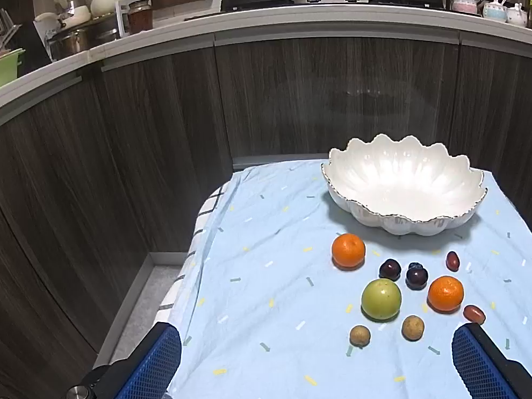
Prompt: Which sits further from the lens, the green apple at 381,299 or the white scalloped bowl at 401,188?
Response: white scalloped bowl

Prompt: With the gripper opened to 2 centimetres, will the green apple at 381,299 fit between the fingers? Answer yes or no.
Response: no

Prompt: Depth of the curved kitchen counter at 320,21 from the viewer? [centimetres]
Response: 63.4

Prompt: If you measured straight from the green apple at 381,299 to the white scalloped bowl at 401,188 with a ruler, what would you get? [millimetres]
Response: 305

